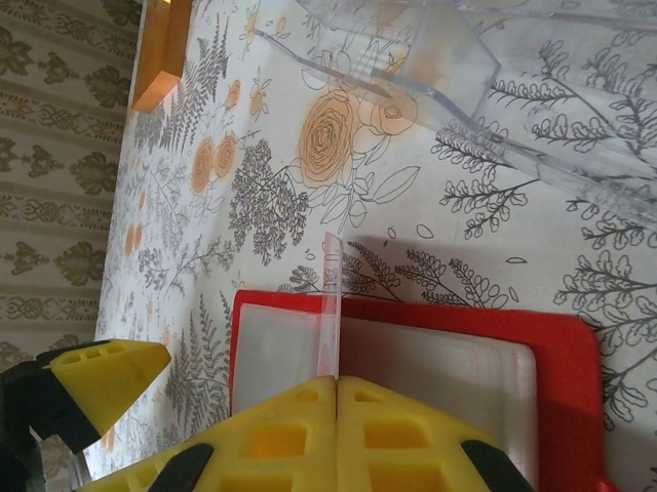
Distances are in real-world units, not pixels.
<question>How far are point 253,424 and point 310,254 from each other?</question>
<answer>9.7 cm</answer>
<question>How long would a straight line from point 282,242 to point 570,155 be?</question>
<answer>12.1 cm</answer>
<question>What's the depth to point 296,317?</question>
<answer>14.8 cm</answer>
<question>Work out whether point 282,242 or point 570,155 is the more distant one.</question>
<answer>Point 282,242</answer>
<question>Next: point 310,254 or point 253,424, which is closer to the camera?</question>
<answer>Point 253,424</answer>
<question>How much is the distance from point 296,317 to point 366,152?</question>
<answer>6.5 cm</answer>
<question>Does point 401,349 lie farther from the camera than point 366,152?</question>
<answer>No</answer>
